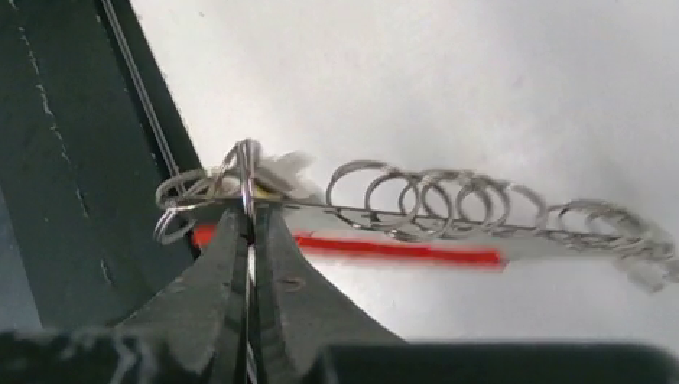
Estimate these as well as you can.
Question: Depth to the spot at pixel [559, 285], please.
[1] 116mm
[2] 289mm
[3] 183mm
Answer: 2

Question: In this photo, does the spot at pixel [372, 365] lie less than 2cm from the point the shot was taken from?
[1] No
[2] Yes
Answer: 1

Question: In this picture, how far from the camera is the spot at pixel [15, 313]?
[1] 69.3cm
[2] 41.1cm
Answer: 2

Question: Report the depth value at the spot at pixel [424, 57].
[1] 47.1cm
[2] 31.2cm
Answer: 2

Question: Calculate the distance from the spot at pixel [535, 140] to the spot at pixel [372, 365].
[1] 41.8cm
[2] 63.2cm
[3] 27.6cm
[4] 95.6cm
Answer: 3

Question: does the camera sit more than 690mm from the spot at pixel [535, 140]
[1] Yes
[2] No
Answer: 2

